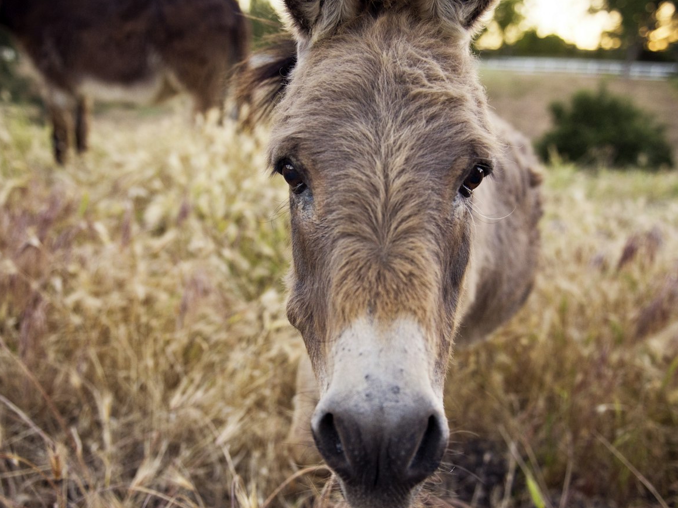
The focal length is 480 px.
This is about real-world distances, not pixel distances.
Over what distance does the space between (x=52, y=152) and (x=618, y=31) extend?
46520 mm

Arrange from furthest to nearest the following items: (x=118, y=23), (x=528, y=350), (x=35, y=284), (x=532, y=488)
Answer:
(x=118, y=23) → (x=528, y=350) → (x=35, y=284) → (x=532, y=488)

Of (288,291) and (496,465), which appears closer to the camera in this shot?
(288,291)

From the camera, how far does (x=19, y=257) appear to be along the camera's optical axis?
3.10m

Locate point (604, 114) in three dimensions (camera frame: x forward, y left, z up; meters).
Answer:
(21.40, -12.14, 6.35)

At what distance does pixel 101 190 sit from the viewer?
523 cm

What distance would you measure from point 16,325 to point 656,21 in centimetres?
4623

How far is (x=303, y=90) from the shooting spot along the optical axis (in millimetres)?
1758

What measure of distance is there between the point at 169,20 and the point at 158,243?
547 cm

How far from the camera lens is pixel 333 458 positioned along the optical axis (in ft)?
4.23

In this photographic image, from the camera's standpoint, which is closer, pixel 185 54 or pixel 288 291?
pixel 288 291

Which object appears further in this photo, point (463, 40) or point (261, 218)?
point (261, 218)

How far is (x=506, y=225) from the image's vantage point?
311 centimetres

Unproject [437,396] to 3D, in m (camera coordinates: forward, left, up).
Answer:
(1.41, -0.30, -0.43)

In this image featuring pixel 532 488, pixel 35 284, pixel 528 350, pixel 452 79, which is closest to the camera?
pixel 452 79

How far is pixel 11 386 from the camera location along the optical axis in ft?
9.21

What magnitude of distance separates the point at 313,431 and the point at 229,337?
1839 millimetres

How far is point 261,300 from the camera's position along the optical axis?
3009mm

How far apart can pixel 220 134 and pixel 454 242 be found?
4.16 metres

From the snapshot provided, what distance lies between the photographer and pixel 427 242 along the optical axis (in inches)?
58.4

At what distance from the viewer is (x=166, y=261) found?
3.70m

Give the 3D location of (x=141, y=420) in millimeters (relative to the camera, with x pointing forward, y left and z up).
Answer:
(2771, 1122, -951)

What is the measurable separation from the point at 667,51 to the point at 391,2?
4074 cm
